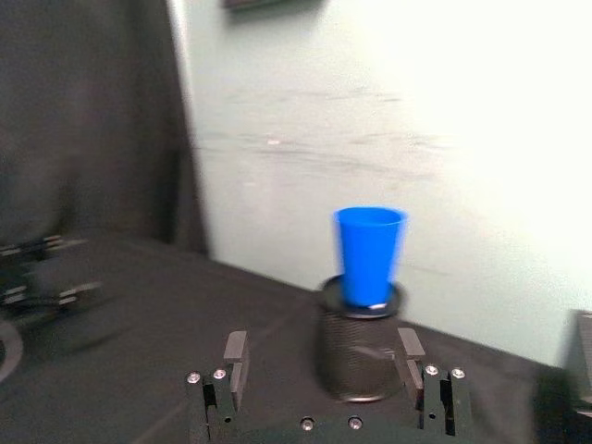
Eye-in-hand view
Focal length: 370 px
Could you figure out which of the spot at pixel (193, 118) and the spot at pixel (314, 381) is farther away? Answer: the spot at pixel (193, 118)
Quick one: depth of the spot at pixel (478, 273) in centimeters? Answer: 67.1 cm
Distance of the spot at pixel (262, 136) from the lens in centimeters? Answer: 88.8 cm
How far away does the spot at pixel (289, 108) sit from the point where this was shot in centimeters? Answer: 82.0 cm
